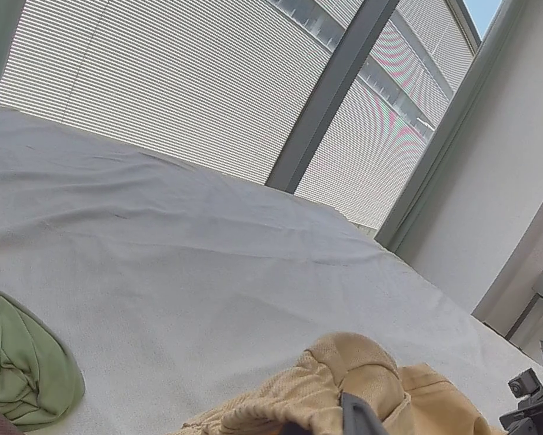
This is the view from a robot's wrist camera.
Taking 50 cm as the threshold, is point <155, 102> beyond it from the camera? yes
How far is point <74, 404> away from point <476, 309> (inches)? 86.2 in
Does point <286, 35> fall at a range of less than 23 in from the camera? no
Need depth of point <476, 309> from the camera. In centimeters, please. 169.9 cm
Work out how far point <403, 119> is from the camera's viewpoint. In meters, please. 1.790 m
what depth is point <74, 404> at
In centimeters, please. 21.6 cm
